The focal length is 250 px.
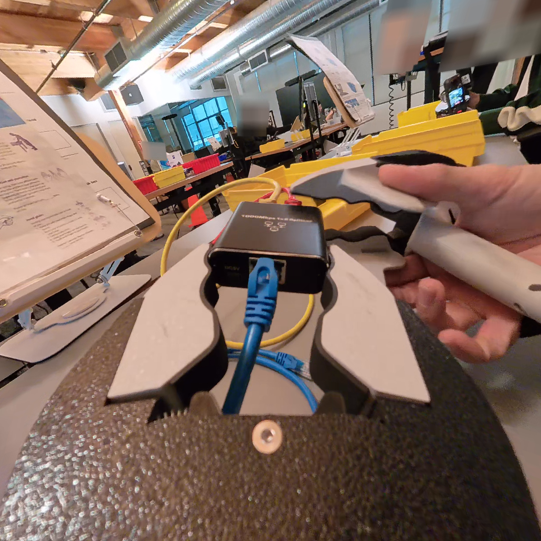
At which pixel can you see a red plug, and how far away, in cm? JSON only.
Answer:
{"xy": [293, 201], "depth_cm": 16.4}

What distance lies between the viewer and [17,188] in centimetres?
34.7

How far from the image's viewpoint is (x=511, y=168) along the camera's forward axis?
0.13 metres

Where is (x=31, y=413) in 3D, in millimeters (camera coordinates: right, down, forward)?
(-260, 156, 267)

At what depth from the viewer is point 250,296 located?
103 millimetres

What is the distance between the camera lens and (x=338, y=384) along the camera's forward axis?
69 mm

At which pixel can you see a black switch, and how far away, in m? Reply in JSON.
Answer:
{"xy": [277, 228], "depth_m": 0.125}

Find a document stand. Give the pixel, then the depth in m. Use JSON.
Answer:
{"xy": [40, 197], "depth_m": 0.360}

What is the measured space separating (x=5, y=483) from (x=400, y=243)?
0.38 metres

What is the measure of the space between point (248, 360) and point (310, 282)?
4.5 centimetres

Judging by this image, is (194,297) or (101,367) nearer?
(101,367)

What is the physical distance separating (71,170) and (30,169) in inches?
2.04

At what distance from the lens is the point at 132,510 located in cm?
4.0

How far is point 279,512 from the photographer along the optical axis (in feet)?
0.13

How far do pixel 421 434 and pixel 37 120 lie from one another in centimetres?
61.0

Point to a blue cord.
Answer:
(262,292)

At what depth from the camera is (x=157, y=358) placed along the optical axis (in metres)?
0.07

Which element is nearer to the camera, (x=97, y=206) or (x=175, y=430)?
(x=175, y=430)

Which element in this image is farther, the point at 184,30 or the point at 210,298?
the point at 184,30

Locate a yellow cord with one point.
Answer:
(170, 238)

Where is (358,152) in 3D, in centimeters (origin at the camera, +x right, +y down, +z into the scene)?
(24.2, -32.6, 68.3)

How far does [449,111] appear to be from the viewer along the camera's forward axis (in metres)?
0.84
